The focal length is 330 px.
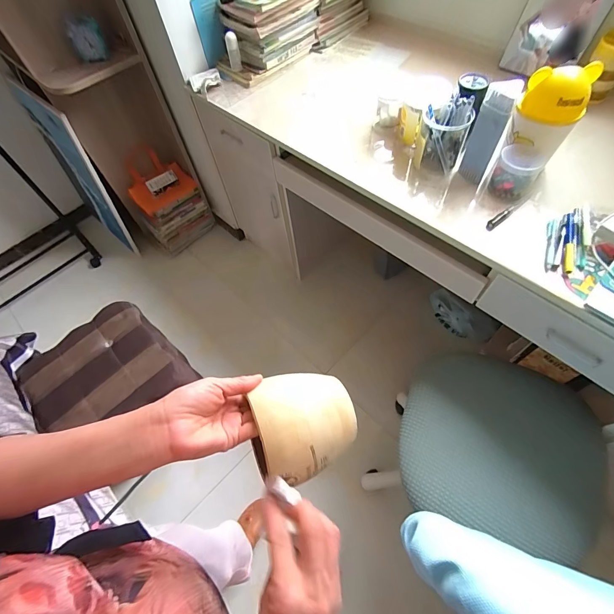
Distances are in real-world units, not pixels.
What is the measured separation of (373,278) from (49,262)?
5.260 feet

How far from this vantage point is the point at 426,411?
811 mm

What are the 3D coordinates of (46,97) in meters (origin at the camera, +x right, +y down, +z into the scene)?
(-0.868, -0.701, 1.115)

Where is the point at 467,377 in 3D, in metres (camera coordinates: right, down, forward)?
(0.398, 0.175, 0.830)

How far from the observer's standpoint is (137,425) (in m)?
0.29

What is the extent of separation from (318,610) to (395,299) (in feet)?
4.43

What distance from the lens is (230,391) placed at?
1.134 feet

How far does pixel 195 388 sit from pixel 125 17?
1197mm

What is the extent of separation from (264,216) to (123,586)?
1339 millimetres

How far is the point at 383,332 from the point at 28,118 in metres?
1.72

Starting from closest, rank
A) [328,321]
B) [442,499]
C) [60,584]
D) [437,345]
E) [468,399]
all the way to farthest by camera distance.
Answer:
[60,584] < [442,499] < [468,399] < [437,345] < [328,321]

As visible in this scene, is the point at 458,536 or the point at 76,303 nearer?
the point at 458,536

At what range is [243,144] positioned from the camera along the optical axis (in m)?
1.09

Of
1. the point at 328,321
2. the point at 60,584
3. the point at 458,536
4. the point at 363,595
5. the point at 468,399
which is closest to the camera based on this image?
the point at 60,584

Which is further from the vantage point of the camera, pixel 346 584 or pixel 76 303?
pixel 76 303

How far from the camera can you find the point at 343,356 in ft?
5.13

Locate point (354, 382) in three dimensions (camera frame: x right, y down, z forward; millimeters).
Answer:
(217, 343, 1518)

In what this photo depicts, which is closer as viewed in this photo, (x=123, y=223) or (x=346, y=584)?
(x=346, y=584)

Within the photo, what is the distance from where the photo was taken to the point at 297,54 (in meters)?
1.12

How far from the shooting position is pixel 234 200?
1.49m

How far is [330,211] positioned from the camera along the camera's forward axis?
1.01m

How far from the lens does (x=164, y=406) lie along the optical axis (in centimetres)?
30.1

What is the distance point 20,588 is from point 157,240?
1539mm
